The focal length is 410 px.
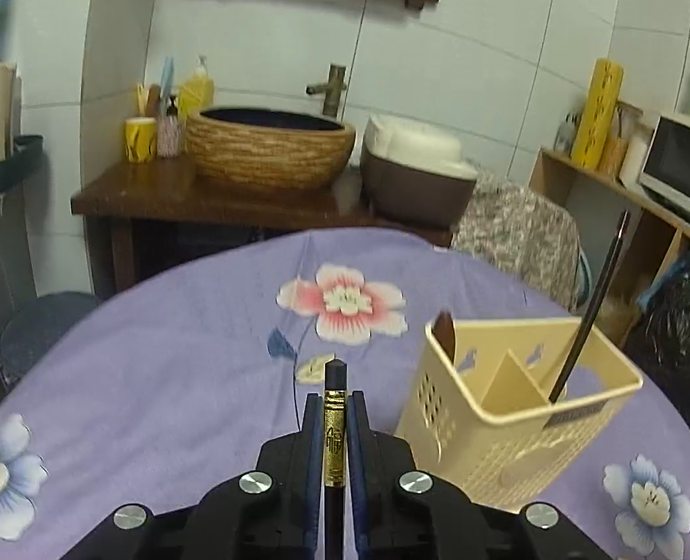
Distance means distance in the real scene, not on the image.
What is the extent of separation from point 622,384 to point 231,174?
74.0 cm

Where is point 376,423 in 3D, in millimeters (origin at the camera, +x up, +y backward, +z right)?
(-126, -340, 28)

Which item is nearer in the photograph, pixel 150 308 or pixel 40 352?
pixel 150 308

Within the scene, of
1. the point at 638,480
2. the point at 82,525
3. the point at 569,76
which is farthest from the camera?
the point at 569,76

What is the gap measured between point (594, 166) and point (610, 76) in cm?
30.3

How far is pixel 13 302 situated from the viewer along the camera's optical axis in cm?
69.7

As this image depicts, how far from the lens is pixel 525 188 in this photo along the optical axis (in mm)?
851

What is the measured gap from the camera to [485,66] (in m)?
1.099

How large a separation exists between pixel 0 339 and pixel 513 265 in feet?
3.704

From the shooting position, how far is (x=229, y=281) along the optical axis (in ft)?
1.607

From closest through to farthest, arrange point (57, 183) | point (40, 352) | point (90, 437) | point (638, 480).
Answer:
1. point (90, 437)
2. point (638, 480)
3. point (40, 352)
4. point (57, 183)

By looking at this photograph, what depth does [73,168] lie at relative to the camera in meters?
0.697

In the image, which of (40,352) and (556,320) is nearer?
(556,320)

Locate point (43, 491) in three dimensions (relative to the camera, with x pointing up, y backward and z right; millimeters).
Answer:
(-150, -203, -219)

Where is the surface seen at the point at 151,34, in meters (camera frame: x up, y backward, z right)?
(0.711, -0.906, -0.543)

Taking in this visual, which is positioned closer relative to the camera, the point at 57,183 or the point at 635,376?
the point at 635,376

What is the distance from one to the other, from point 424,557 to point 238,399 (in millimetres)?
297

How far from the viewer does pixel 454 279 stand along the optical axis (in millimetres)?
599

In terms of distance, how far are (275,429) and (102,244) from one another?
77.0 centimetres

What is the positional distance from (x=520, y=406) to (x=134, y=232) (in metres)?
0.784

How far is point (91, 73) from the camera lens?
2.110 ft

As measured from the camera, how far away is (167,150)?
3.143ft

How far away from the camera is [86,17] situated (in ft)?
1.794
